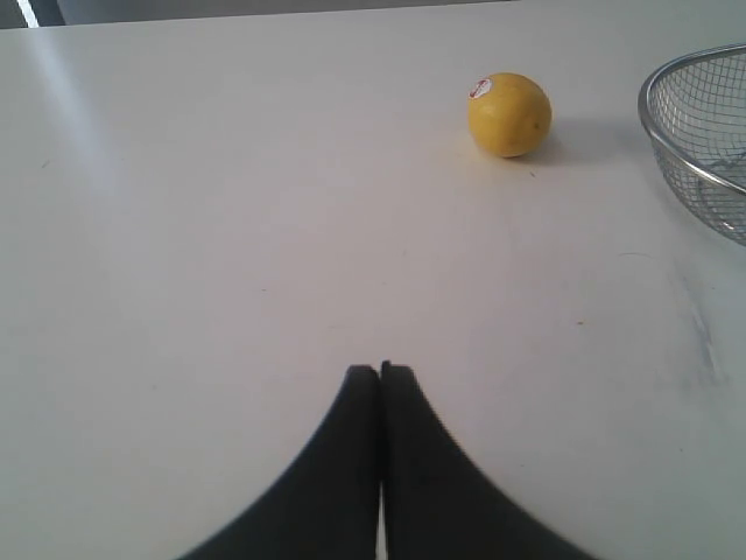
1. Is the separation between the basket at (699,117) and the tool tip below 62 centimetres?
Yes
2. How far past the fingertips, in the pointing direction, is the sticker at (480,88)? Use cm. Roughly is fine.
About 31 centimetres
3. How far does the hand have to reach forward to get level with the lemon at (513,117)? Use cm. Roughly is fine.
About 29 centimetres
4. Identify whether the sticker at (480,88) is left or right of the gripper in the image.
Right
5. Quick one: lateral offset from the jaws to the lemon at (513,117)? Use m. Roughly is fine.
Right by 0.09 metres
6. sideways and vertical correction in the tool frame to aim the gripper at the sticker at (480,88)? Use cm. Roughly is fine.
Right by 7 centimetres, up by 4 centimetres
